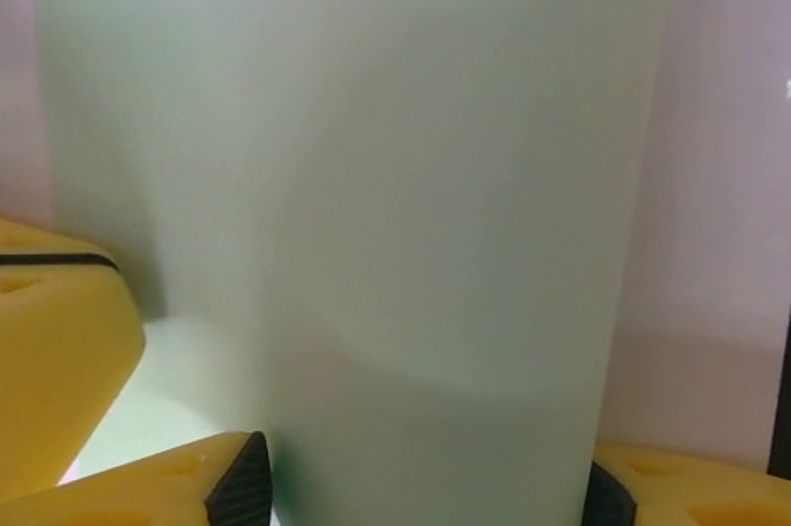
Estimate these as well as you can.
Measured from the fingertips, the paper at (x=348, y=34) is 5.8 cm away.
